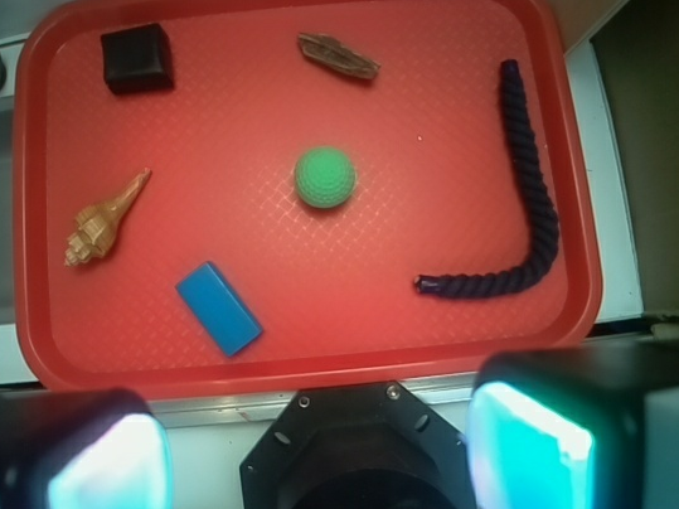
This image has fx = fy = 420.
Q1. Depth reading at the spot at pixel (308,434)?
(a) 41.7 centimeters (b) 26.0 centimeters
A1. (b) 26.0 centimeters

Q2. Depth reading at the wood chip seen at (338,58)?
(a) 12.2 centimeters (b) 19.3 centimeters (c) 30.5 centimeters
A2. (c) 30.5 centimeters

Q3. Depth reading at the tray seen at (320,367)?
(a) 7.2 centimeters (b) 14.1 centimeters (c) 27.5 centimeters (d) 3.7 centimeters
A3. (c) 27.5 centimeters

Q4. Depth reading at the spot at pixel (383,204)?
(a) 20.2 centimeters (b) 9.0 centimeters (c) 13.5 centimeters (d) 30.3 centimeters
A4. (d) 30.3 centimeters

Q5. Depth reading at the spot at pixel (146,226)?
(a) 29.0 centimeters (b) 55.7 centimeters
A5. (a) 29.0 centimeters

